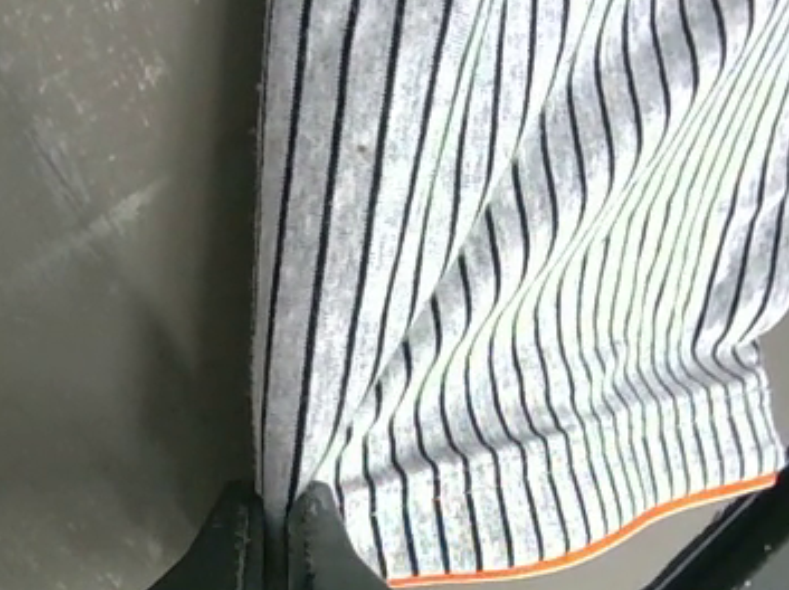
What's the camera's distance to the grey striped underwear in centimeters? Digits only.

15.6

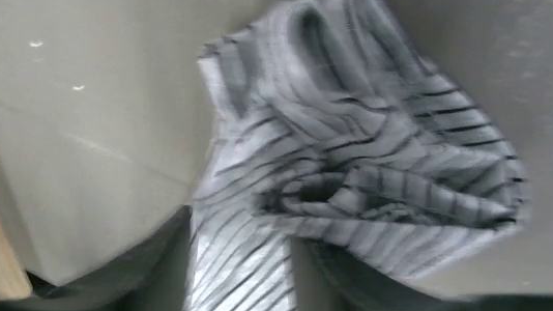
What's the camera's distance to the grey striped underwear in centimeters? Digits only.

10.1

